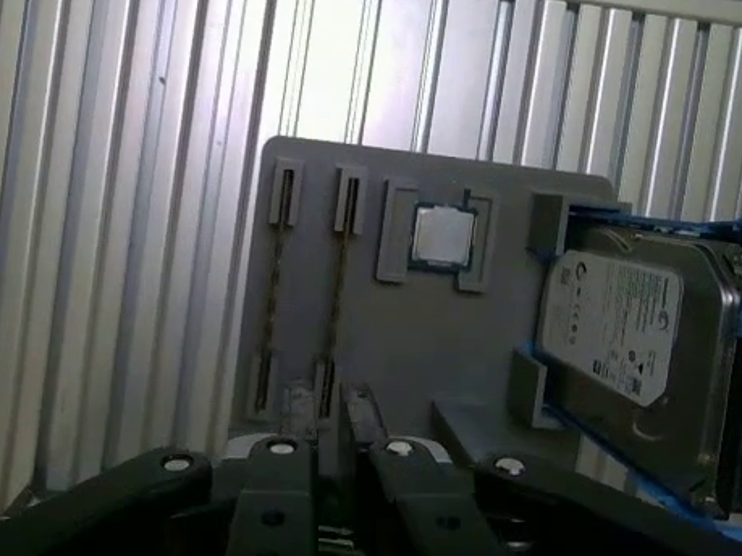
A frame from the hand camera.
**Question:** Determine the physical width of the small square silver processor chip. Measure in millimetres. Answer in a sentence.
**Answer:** The width of the small square silver processor chip is 32 millimeters.

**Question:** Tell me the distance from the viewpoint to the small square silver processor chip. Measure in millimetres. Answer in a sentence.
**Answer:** Judging by eye, the small square silver processor chip is 359 millimeters from the camera.

